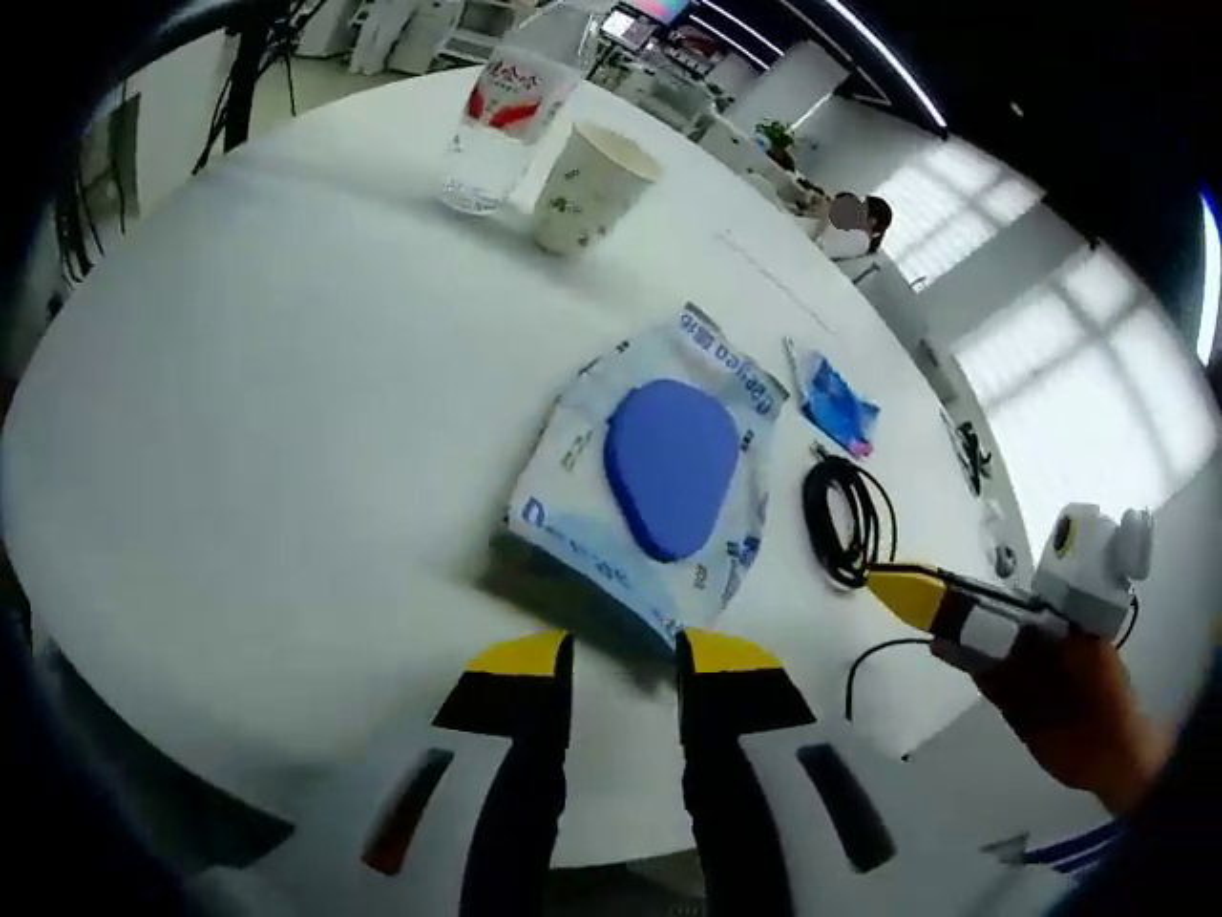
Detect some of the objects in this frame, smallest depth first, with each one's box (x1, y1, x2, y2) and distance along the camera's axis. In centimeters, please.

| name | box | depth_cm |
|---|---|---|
| paper cup | [533, 122, 663, 256] | 18.5 |
| white blue wipes package | [506, 304, 789, 650] | 18.7 |
| black coiled cable | [802, 451, 897, 590] | 26.7 |
| small blue packet | [785, 338, 880, 457] | 37.3 |
| green potted plant | [756, 120, 794, 170] | 251.8 |

